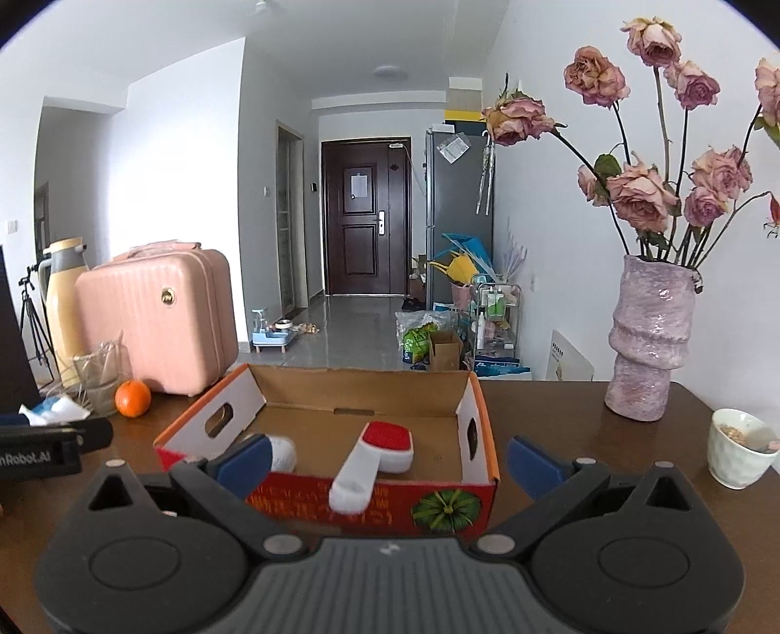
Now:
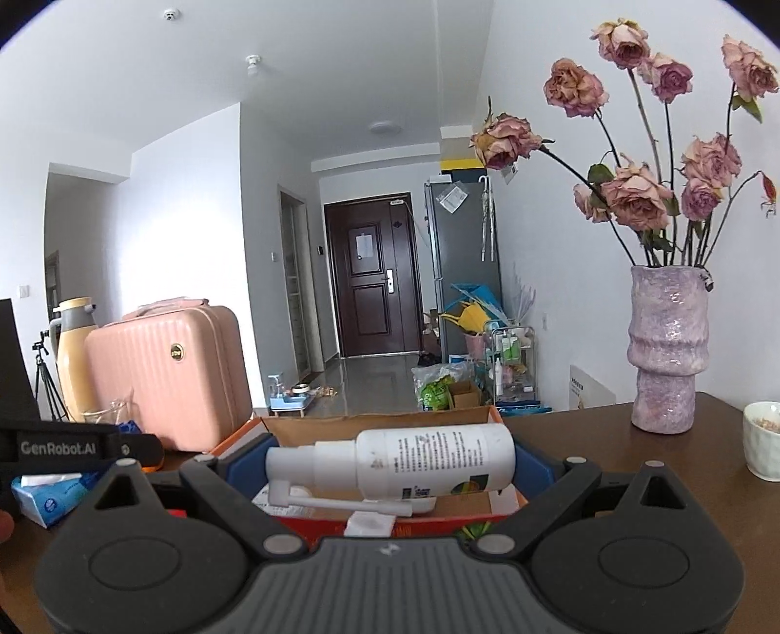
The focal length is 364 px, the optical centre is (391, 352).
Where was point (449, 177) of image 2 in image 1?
[452, 127]
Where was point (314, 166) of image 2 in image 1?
[314, 103]
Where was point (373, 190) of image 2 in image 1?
[372, 131]
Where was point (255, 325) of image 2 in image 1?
[242, 259]
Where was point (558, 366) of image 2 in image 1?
[541, 328]
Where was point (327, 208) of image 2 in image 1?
[324, 145]
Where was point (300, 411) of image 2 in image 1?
[281, 347]
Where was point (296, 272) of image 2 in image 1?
[287, 208]
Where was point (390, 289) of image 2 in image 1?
[381, 231]
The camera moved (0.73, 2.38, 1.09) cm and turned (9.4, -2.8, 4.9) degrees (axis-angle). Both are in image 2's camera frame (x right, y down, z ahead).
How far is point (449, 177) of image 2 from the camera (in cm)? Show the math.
Match in image 1: (452, 127)
Lens distortion: too large to triangulate
Estimated depth ≈ 278.8 cm
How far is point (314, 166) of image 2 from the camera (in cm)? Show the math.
Match in image 1: (314, 103)
Lens distortion: too large to triangulate
Estimated depth ≈ 419.3 cm
